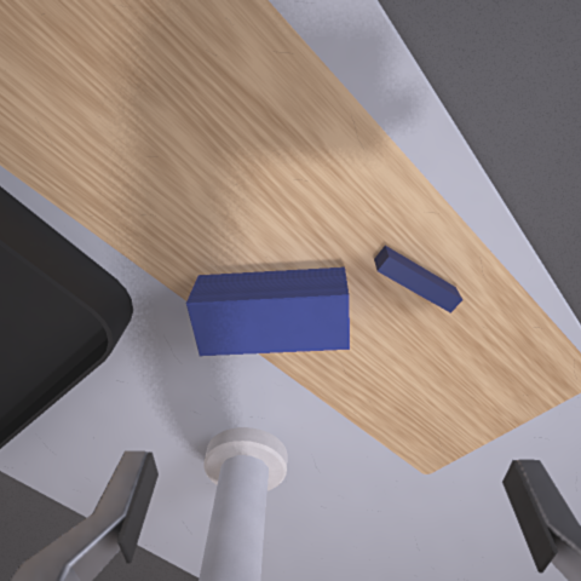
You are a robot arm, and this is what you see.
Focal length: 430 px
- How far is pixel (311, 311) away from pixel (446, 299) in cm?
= 11.0
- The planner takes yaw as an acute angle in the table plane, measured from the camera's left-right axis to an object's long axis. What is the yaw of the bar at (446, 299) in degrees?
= 31
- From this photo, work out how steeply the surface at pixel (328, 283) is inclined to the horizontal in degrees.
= 90
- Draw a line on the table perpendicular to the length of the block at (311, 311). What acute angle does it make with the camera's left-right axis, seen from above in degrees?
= 82
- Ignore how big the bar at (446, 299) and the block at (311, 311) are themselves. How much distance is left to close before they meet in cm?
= 2.4
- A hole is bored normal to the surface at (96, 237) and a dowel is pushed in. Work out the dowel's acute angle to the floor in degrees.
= 88
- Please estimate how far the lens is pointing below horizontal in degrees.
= 58
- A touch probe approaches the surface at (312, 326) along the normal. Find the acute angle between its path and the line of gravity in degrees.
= 0
